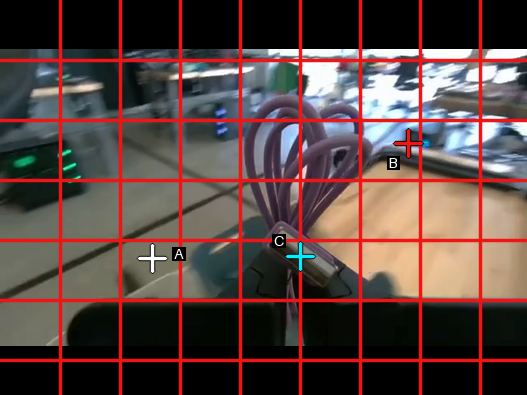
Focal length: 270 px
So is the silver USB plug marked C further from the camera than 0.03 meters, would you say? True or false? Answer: true
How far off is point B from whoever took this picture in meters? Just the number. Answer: 2.4
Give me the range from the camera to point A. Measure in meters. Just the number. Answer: 1.7
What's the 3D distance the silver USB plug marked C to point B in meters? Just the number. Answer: 2.7
